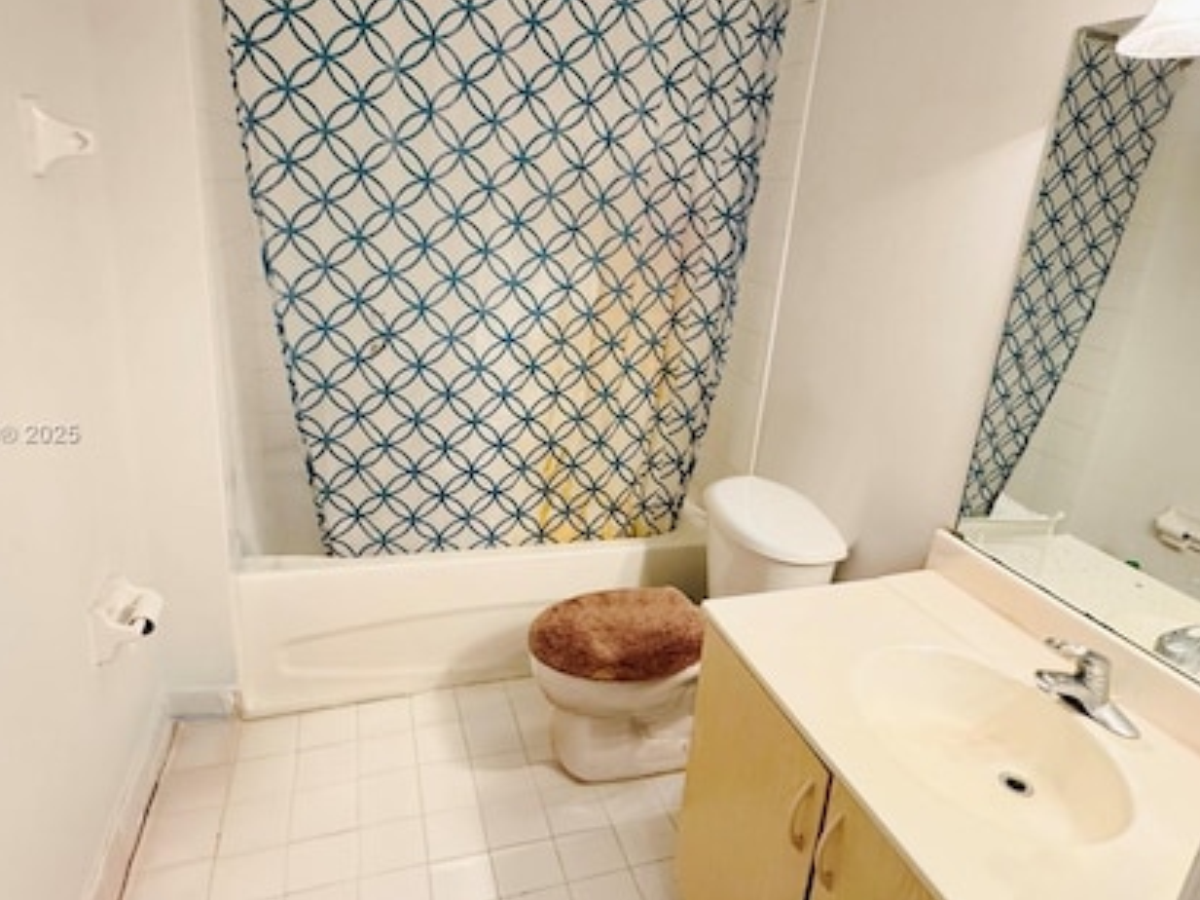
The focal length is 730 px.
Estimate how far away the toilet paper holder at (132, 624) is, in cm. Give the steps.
Edges: (110, 580), (110, 662)
True size ≈ 15.6 cm
Size in the image = 662 - 580 = 82 px
Depth = focal length * true size / size in the image = 730 * 15.6 / 82 = 138.9 cm
